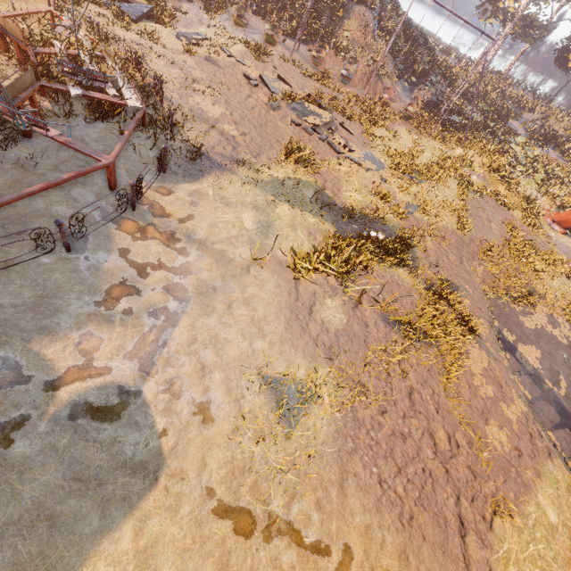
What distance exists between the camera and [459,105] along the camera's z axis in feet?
102

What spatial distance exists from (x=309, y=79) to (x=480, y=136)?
1854 cm

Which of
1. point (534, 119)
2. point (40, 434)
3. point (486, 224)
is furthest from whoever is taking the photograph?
point (534, 119)

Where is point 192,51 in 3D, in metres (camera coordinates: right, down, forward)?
(-4.93, -12.39, 15.10)

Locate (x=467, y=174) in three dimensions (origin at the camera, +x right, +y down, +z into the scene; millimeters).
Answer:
(12082, -7356, 18906)

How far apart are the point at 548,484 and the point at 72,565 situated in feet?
35.8

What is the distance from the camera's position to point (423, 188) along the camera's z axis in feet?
50.8

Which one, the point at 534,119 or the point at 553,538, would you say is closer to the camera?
the point at 553,538

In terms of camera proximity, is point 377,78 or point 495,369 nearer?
point 495,369

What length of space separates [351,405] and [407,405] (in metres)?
1.98

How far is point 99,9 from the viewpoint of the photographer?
43.7 feet

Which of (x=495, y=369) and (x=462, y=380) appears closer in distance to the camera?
(x=462, y=380)

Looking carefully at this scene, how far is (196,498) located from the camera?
16.1 feet

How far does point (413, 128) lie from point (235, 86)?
49.9 feet

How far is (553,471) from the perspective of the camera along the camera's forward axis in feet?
26.8

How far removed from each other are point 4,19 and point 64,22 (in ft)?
4.90

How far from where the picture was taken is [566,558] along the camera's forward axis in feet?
22.0

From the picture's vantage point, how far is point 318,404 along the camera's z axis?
254 inches

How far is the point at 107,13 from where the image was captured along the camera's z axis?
44.7ft

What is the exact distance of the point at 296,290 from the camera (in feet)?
27.0

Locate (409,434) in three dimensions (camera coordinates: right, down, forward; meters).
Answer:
(3.02, 3.65, 6.98)

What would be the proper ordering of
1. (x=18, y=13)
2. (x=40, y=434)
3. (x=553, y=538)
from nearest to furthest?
(x=40, y=434), (x=553, y=538), (x=18, y=13)

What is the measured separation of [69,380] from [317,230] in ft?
26.1
